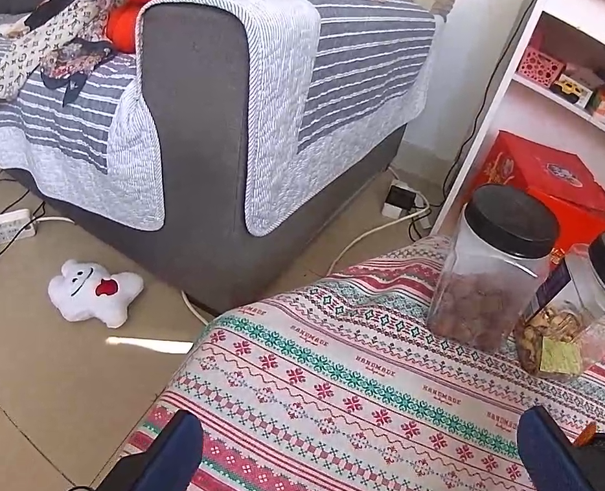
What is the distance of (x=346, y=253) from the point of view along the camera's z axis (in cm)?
88.3

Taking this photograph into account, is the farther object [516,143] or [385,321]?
[516,143]

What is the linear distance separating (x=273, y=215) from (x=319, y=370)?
0.27 m

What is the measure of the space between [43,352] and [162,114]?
0.46 meters

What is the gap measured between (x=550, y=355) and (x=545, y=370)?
0.02 metres

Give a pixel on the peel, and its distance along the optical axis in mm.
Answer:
(586, 435), 201 mm

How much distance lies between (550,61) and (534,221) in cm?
74.4

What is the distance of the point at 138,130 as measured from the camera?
1.640 ft

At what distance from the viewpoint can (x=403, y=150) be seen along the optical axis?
1.20m

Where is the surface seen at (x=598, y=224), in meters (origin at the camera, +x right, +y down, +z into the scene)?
(0.645, -0.071, 0.709)

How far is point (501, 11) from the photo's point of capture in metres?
0.86

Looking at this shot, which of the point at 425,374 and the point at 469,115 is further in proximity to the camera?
the point at 469,115

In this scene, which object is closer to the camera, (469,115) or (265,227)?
(265,227)

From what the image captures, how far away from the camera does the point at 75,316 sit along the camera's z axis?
2.030ft

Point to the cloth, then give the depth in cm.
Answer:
[343,459], 29.2 cm

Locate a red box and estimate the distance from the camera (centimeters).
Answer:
(550,181), 76.9 centimeters

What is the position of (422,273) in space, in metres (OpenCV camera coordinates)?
(0.149, 0.034, 0.482)

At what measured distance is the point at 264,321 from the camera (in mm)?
391

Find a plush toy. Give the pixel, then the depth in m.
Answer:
(94, 291), 0.629 m

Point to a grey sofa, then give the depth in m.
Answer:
(214, 90), 0.411 m

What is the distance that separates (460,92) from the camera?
3.433 ft

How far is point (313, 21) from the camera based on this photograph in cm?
40.9
